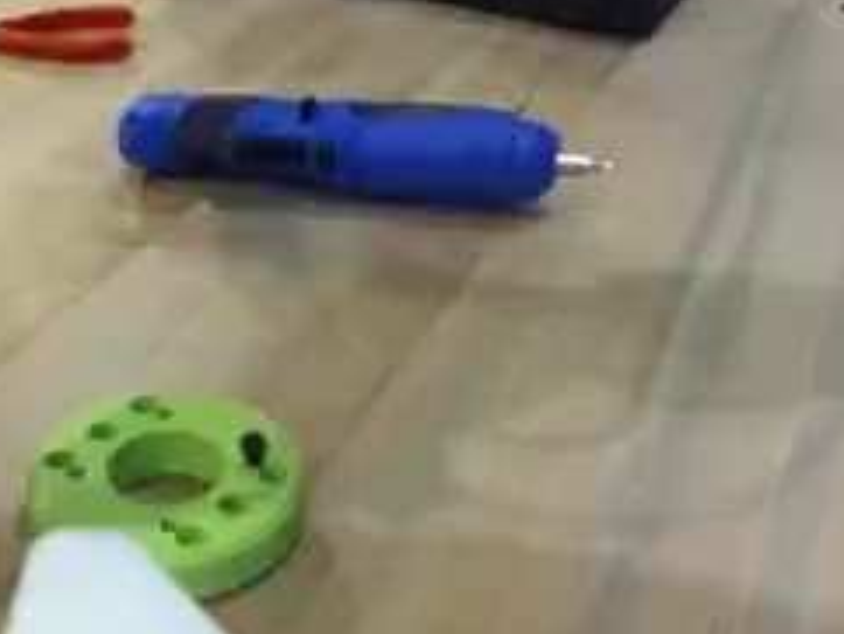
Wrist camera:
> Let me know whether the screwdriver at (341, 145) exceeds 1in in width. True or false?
True.
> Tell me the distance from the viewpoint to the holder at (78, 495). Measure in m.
0.396m.
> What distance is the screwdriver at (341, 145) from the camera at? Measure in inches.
22.7in.
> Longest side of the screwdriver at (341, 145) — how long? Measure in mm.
235mm.
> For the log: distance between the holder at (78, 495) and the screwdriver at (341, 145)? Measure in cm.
24.5cm.
